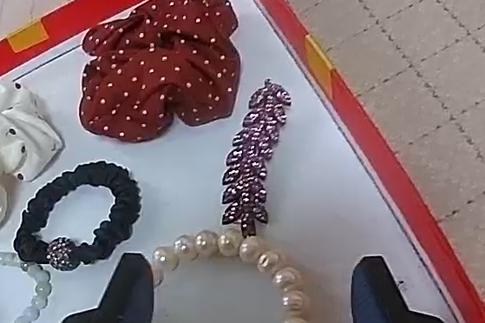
in the image, relative to the red-rimmed white tray located at (344, 198), is the red dotted scrunchie located at (165, 61) left or right?
left
Starting at the red-rimmed white tray located at (344, 198) in the picture, would you move down or up to reach the red dotted scrunchie located at (165, 61)?
up
Would the red dotted scrunchie located at (165, 61) be too wide to fit between fingers spread 42 mm apart? True or false?
true
